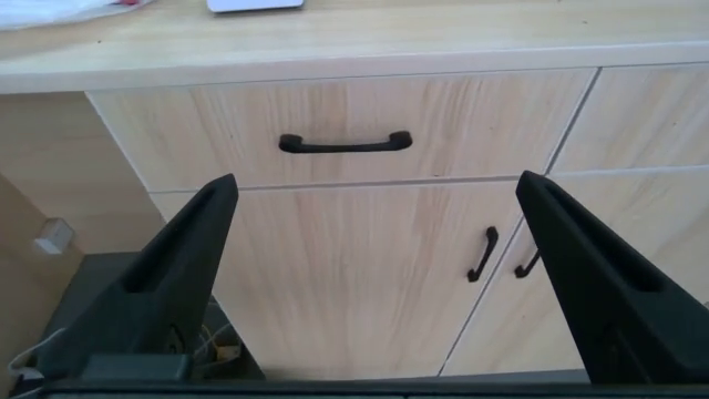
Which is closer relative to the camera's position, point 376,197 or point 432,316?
point 376,197

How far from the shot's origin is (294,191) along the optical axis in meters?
0.433

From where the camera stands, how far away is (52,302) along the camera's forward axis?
1145mm

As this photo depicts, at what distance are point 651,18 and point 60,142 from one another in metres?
1.154

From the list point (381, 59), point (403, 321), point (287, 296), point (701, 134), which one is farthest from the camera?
point (403, 321)

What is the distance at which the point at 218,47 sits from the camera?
0.322m

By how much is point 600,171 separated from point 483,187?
15.3cm

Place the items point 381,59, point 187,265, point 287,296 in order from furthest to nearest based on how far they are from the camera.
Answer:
1. point 287,296
2. point 381,59
3. point 187,265

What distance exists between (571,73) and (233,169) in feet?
1.147

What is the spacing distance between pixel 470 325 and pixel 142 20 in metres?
0.760

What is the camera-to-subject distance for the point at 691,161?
1.524ft

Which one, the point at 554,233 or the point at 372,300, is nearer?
the point at 554,233

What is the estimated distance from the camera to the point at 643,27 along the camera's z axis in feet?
1.125

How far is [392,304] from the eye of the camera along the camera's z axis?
2.336 ft

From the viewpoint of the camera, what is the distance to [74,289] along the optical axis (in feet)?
3.878

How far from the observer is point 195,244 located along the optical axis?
0.090 meters

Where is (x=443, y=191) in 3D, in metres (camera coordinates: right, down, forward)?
(0.116, -0.012, 0.456)

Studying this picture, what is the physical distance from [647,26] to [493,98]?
0.164 meters

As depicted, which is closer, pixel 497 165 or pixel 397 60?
pixel 397 60

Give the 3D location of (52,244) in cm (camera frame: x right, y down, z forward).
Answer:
(-91.9, 13.4, 110.6)

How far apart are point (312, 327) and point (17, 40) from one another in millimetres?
661

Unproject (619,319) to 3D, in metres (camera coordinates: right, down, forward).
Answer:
(0.056, 0.025, 0.075)

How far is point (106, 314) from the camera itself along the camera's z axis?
6.9 cm
